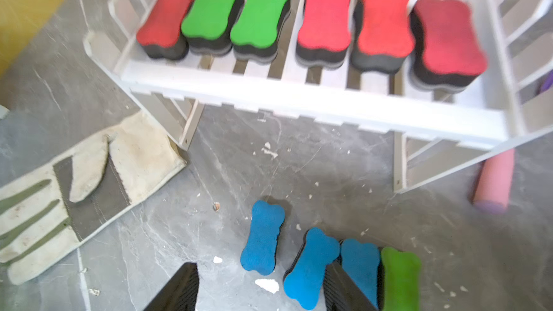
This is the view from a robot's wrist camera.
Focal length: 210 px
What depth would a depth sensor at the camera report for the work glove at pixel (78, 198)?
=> About 28.1 centimetres
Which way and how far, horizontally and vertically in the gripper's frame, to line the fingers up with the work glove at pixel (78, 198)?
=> 23.7 centimetres to the left, 8.8 centimetres down
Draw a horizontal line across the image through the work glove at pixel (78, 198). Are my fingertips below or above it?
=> Below
